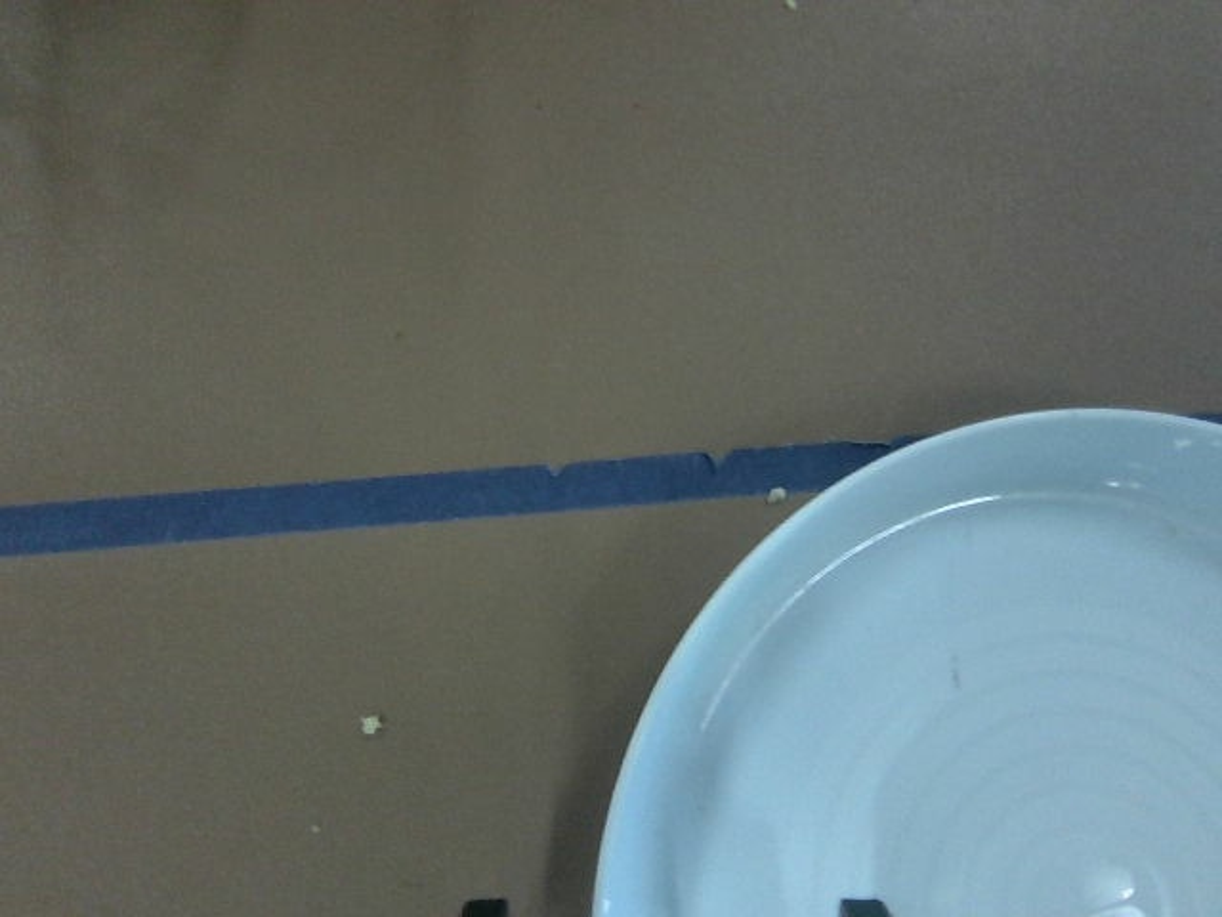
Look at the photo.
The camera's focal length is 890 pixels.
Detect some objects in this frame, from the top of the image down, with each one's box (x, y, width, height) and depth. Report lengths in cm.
1. white plate: [596, 411, 626, 506]; 16.9 cm
2. blue tape strip: [0, 437, 915, 119]; 17.2 cm

